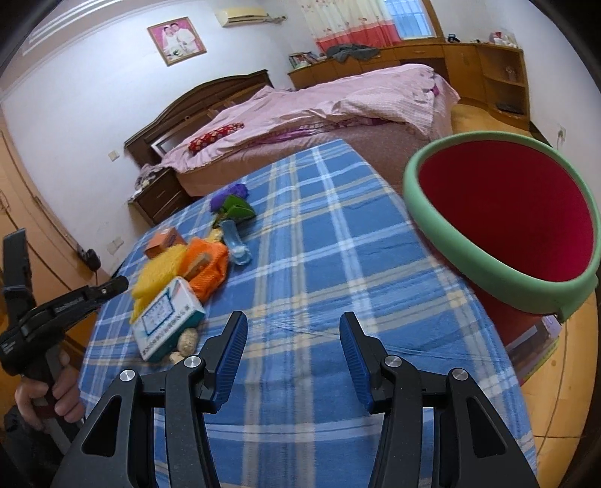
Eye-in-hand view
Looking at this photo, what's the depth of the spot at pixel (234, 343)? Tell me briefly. Looks like 10 centimetres.
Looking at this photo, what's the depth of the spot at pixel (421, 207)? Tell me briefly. Looks like 16 centimetres.
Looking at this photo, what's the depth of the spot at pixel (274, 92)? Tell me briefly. Looks like 222 centimetres.
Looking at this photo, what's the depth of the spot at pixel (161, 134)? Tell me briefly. Looks like 174 centimetres.
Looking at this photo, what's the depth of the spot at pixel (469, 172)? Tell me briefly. Looks like 23 centimetres.
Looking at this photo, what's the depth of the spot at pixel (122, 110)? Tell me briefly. Looks like 137 centimetres.
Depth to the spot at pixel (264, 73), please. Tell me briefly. About 240 centimetres.
